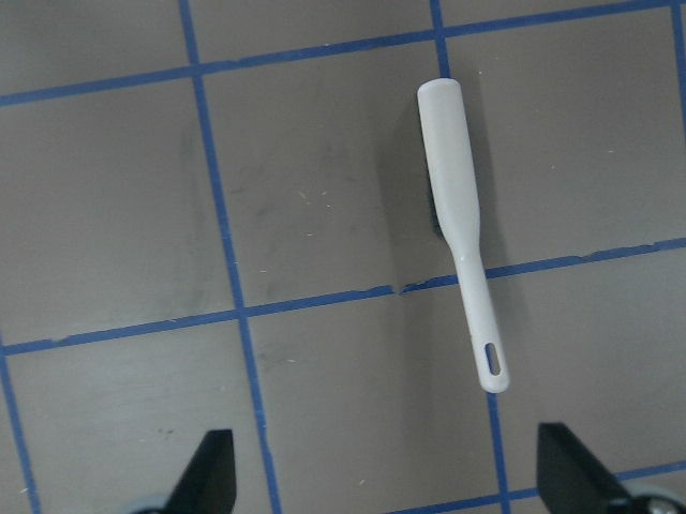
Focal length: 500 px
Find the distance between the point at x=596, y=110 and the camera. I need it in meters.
0.488
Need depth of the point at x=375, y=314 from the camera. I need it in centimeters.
50.0
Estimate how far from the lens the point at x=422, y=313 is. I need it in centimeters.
50.2
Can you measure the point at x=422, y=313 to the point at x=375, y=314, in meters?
0.048
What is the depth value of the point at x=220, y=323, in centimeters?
49.6
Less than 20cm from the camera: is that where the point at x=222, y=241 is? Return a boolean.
false
